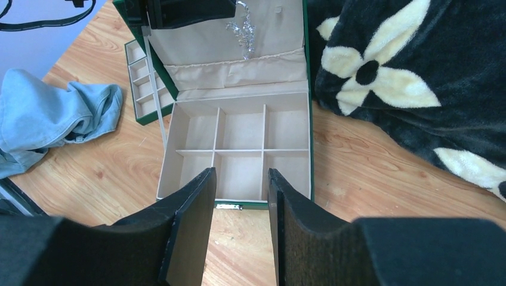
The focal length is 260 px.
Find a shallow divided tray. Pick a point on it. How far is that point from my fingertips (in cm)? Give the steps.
Where the fingertips would meet: pixel (240, 175), depth ~ 14.9 cm
Shallow divided tray: pixel (241, 135), depth ~ 44.4 cm
Forward = object depth - fingertip depth = 44.4 - 14.9 = 29.5 cm
Right of the fingertips ~ -1.0 cm
Down from the fingertips ~ -3.0 cm
Distance = sqrt(forward**2 + right**2 + down**2) = sqrt(29.5**2 + (-1.0)**2 + (-3.0)**2) = 29.7 cm
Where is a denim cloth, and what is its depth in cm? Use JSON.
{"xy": [53, 116], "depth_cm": 47.9}
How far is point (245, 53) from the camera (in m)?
0.363
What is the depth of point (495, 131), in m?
0.241
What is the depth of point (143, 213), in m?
0.083
